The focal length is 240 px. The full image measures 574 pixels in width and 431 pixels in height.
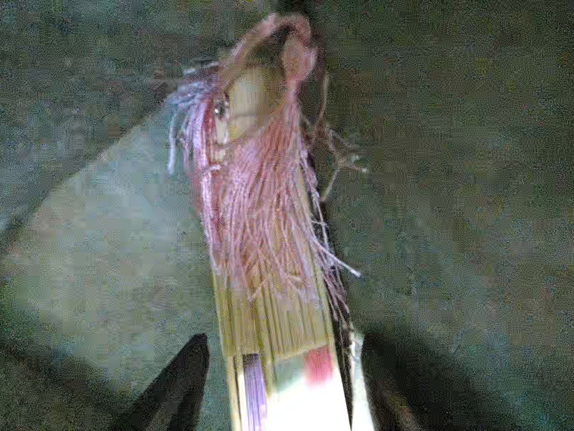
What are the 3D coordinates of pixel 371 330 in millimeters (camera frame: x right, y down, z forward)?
(30, 38, 87)

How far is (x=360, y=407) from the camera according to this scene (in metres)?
0.086

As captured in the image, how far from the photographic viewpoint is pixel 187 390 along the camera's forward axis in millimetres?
78

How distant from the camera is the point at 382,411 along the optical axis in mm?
80

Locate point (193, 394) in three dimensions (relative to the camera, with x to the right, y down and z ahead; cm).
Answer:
(-3.2, 5.7, 8.4)

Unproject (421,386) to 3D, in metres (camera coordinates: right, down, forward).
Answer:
(0.044, 0.052, 0.080)

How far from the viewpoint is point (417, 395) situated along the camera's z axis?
0.217ft

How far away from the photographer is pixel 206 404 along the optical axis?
11.5 cm

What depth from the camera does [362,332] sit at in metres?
0.088

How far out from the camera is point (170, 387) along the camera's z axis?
68 mm

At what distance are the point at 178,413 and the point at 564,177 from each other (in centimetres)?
11.9

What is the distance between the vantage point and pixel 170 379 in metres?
0.070

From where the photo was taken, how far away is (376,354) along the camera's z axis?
8.2cm
